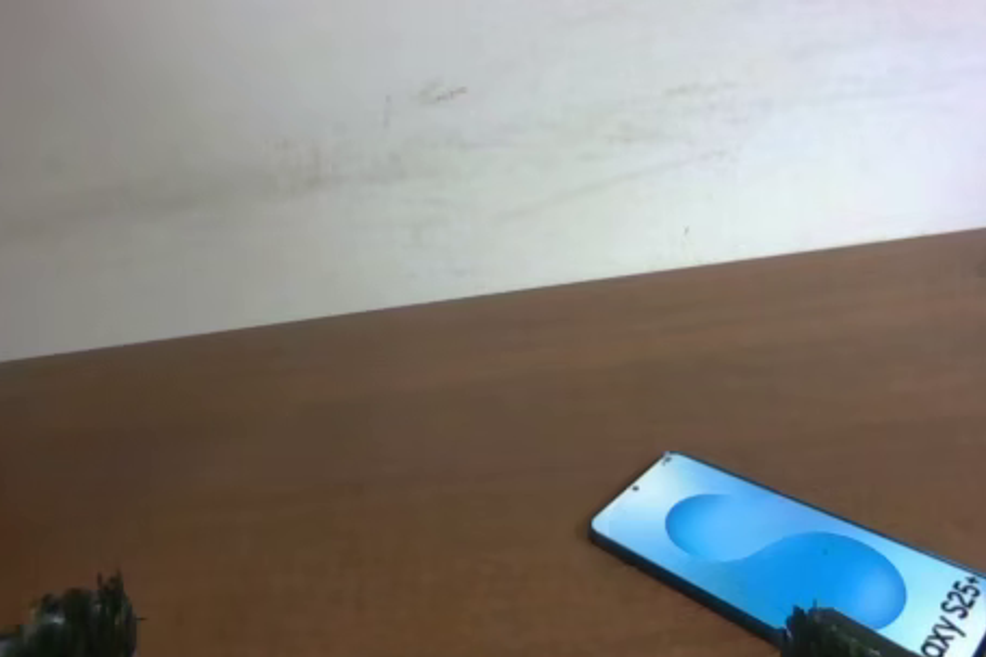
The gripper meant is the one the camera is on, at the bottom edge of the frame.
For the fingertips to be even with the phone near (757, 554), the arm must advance 18 cm.
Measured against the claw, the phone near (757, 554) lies right.
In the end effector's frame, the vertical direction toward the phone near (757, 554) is down.
